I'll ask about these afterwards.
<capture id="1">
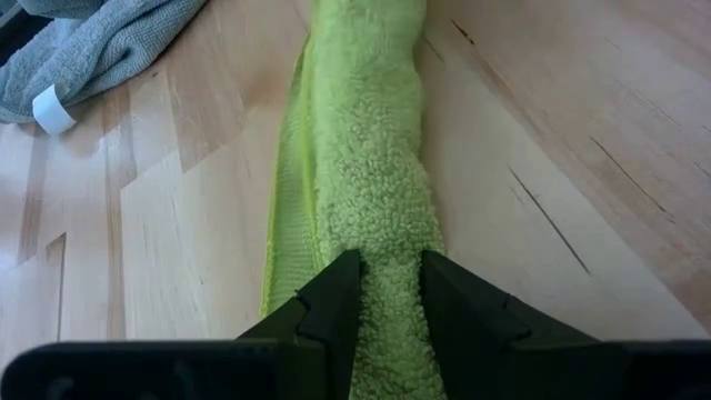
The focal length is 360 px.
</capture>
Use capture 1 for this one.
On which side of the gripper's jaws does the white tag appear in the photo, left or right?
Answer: Left.
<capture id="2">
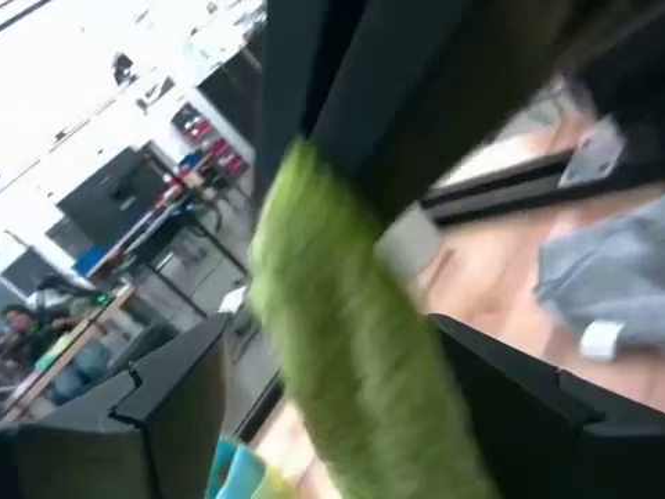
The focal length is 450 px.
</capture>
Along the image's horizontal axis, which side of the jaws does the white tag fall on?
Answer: Right.
